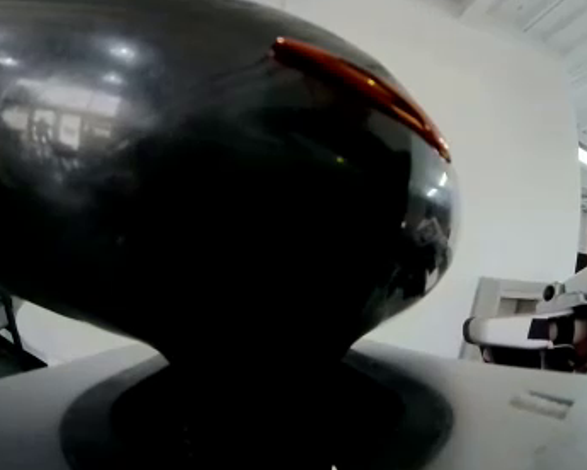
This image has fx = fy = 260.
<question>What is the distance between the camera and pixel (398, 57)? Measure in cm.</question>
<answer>102.1 cm</answer>
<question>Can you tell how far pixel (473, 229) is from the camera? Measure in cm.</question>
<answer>106.0 cm</answer>
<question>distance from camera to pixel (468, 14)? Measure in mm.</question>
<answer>1029 mm</answer>
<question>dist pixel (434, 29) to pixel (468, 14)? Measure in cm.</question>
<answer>33.1 cm</answer>
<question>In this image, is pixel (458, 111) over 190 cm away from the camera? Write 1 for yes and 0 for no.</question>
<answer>0</answer>
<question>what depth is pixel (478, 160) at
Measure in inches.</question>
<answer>41.5 in</answer>
